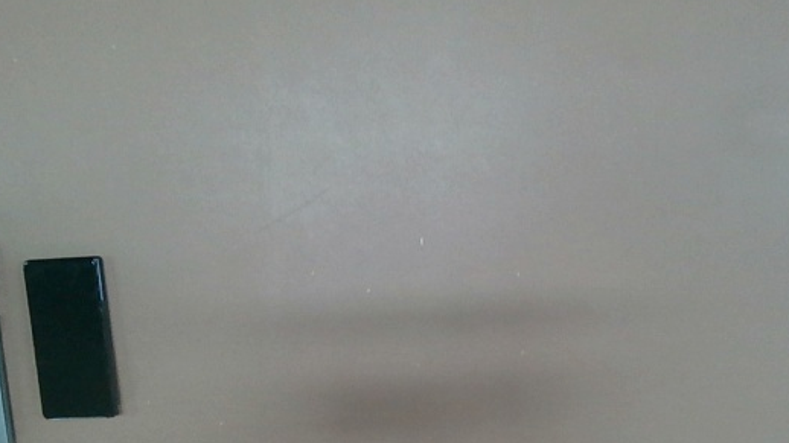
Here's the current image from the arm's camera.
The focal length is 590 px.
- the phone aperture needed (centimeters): 7.5
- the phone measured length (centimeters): 15.5
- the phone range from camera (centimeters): 55.9
